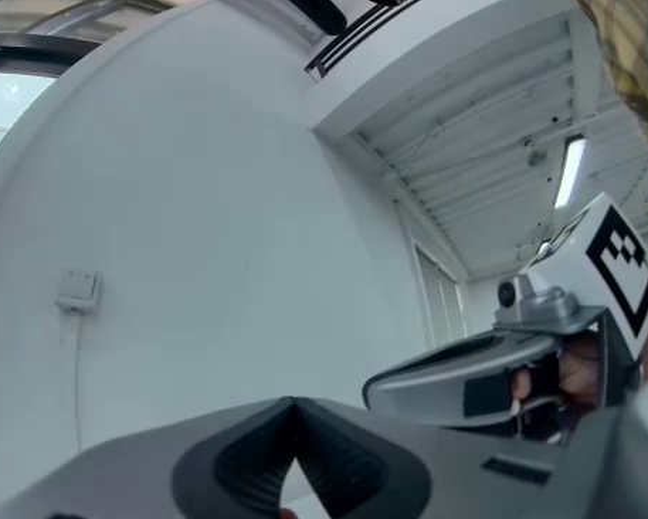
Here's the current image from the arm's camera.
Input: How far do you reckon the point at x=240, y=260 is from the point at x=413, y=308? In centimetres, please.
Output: about 144.2 cm
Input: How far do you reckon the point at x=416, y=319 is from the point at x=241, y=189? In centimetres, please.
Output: about 151.6 cm
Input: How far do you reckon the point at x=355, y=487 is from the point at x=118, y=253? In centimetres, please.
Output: about 58.1 cm
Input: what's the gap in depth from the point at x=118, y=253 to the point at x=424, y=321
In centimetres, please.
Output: about 136.9 cm
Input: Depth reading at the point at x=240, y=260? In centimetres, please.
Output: about 61.3 cm
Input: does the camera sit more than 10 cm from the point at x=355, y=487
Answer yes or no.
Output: no
